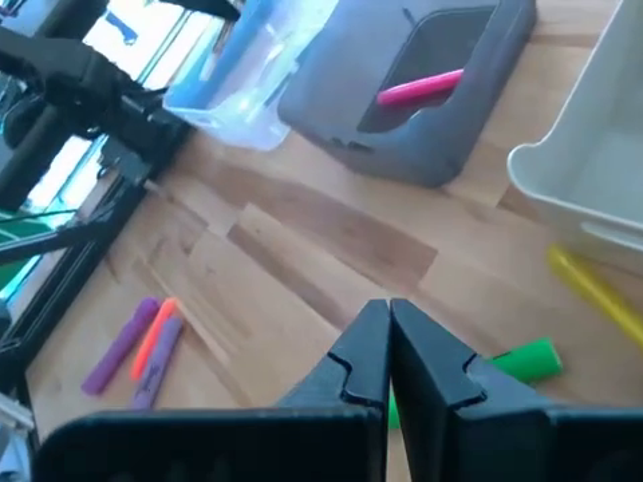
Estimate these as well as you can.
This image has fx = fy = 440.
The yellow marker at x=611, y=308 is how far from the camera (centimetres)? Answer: 22
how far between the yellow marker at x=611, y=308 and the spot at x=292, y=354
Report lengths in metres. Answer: 0.22
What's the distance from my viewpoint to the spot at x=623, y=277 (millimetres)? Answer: 223
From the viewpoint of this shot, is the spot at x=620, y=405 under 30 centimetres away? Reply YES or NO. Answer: YES.
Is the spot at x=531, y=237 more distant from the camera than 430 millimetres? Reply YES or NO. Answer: NO.
